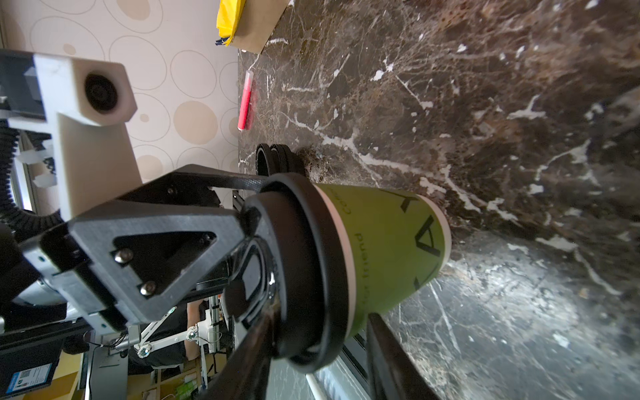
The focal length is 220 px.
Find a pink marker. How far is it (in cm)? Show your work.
Pixel: (250, 72)
Edges: (240, 130), (250, 70)
Size in the image = √((250 - 240)² + (130 - 70)²) = 61 px
True size ≈ 13.0 cm
Distance from the camera = focal length · true size / size in the image = 220 · 13.0 / 61 = 46.9 cm
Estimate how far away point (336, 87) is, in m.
0.241
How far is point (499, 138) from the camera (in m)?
0.124
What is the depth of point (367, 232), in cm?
10.0
